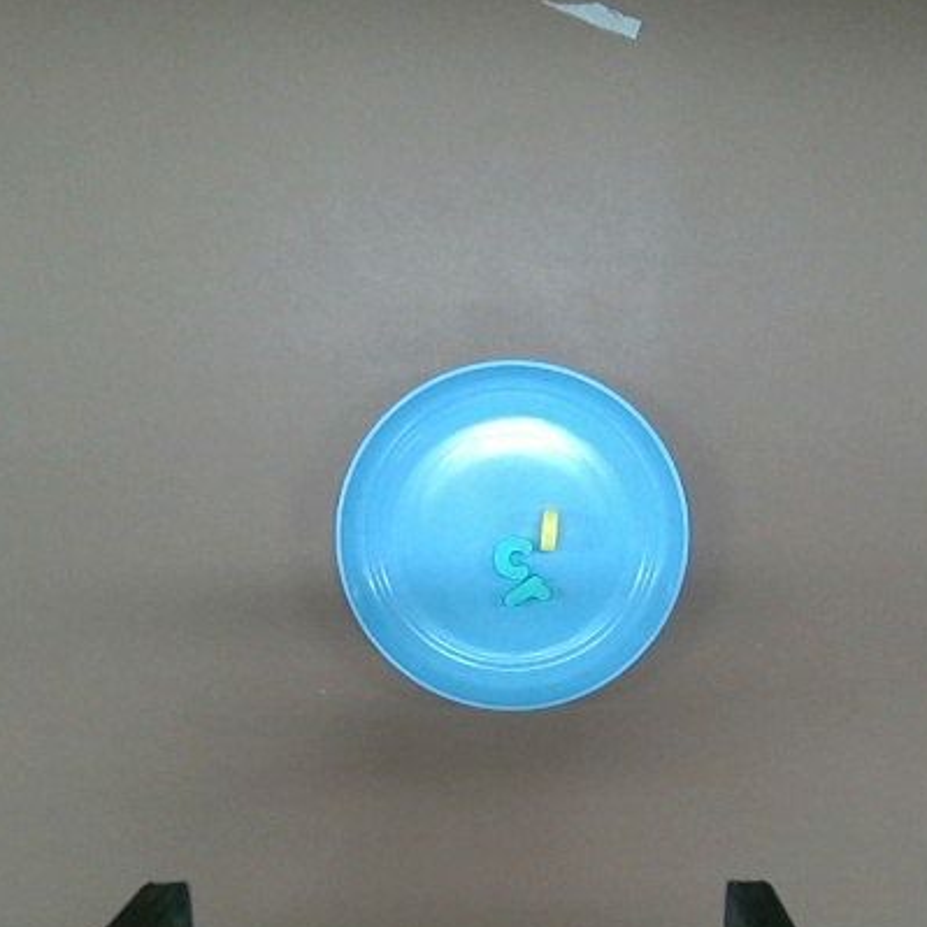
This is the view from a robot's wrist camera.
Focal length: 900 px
the blue plate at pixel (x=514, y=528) forward offset from the gripper tips along the gripper's axis (centimetres) = 36.3
the blue plate horizontal offset from tool tip (centimetres) = right by 0.8
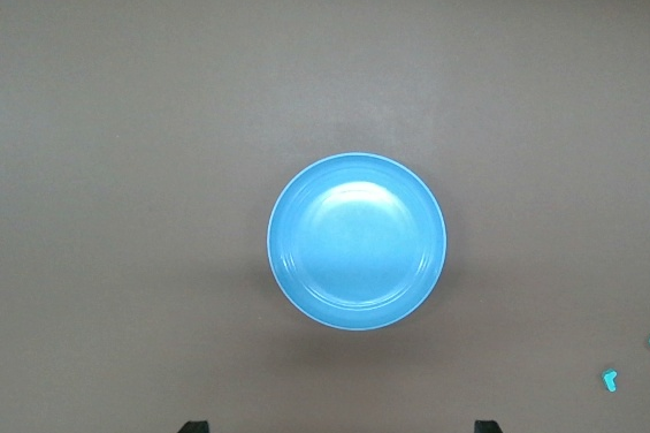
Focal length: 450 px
the blue plate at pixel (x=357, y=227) forward offset from the gripper tips along the gripper's axis (centimetres) = 35.1
